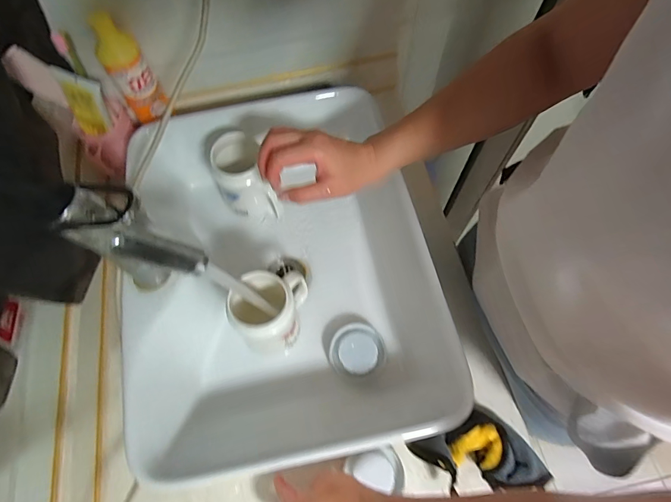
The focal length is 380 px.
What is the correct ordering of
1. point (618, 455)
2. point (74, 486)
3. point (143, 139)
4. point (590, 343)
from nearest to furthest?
point (590, 343) < point (618, 455) < point (74, 486) < point (143, 139)

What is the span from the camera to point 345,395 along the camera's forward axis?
47.7cm

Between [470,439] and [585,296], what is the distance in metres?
0.269

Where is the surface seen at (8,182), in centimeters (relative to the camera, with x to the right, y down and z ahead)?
(-26.9, -5.6, 30.5)

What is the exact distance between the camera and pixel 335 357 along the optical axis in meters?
0.509

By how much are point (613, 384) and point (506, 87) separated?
286 mm

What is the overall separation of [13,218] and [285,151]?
0.836ft

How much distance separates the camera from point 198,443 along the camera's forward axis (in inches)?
16.92

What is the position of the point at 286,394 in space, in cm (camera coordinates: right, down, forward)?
(-6.5, 19.0, 50.4)

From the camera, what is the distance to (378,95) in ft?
2.586

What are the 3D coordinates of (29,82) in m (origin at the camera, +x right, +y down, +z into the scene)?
(-0.413, -0.228, 0.502)

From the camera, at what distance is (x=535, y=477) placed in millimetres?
461

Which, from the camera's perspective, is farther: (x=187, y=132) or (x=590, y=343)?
(x=187, y=132)

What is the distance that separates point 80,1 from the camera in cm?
59.6

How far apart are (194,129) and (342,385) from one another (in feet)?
1.385

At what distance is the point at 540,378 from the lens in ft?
1.301

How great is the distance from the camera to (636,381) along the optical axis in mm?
279

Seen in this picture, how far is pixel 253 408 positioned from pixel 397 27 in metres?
0.653

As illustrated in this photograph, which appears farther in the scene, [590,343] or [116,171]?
[116,171]

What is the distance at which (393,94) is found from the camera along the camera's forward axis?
80.2cm

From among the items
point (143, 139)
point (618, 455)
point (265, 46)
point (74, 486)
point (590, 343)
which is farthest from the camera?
point (265, 46)

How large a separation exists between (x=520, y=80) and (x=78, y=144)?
64.2 cm
